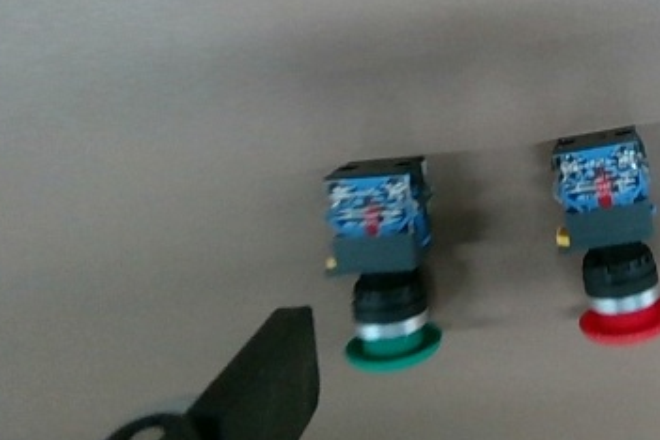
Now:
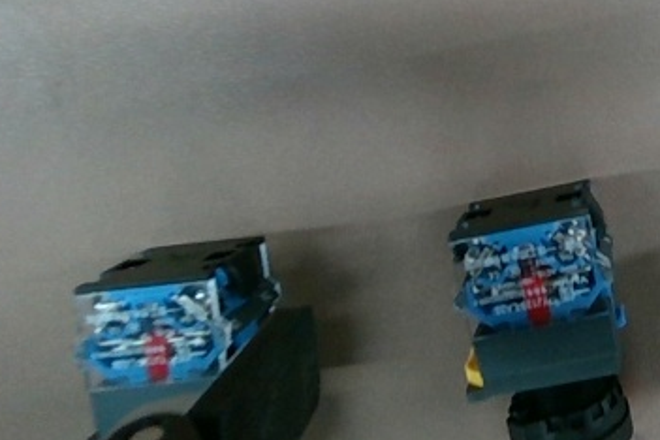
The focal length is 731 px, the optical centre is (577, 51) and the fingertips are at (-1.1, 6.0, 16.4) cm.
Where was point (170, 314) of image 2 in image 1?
[380, 195]
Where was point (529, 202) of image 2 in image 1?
[599, 135]
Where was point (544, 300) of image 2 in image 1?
[608, 192]
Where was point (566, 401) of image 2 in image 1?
[619, 255]
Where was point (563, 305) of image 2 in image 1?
[619, 196]
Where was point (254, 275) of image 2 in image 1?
[421, 179]
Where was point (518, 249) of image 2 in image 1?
[593, 161]
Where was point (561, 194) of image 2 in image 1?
[618, 132]
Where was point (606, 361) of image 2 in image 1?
[644, 233]
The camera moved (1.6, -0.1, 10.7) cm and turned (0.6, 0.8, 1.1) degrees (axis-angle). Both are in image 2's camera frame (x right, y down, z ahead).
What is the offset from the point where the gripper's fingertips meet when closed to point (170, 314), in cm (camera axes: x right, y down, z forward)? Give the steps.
Match in image 1: (380, 195)
Lens distortion: small
Corrected for the turn = (380, 195) rotated by (-0.6, -0.8, -1.1) degrees = (371, 207)
Shift in x = 371 − 170 = 201 px
Pixels from centre = 371 − 577 = -206 px
Depth = (focal length × move right − pixels from centre × move ahead) ÷ shift = (731 × 1.6 − (-206) × 10.7) ÷ 201 = (1169.6 − (-2204.2)) ÷ 201 = 3373.8 ÷ 201 = 16.8 cm
Right of the camera ≈ -9.5 cm
Down from the camera ≈ 6.1 cm
From the fingertips = (right, down, depth) − fingertips = (-9.5, 6.1, 16.8) − (-1.1, 6.0, 16.4) = (-8.4, 0.1, 0.4) cm
Would the fingertips close on that exact spot? no
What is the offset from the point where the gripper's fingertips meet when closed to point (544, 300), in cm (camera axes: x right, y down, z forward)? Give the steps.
Match in image 1: (608, 192)
Lens distortion: small
Corrected for the turn = (608, 192) rotated by (-0.6, -0.8, -1.1) degrees = (601, 199)
Shift in y = 199 − 300 = -101 px
Pixels from centre = 199 − 51 = 148 px
Depth = (focal length × move down − pixels from centre × move ahead) ÷ shift = (731 × (-0.1) − 148 × 10.7) ÷ (-101) = (-73.1 − 1583.6) ÷ (-101) = -1656.7 ÷ (-101) = 16.4 cm
Right of the camera = (x − centre x) × depth ÷ focal length = (544 − 577) × 16.4 ÷ 731 = -0.7 cm
Down from the camera = (y − centre y) × depth ÷ focal length = (300 − 51) × 16.4 ÷ 731 = 5.6 cm
From the fingertips = (right, down, depth) − fingertips = (-0.7, 5.6, 16.4) − (-1.1, 6.0, 16.4) = (0.4, -0.4, 0.0) cm
Would the fingertips close on that exact spot? yes
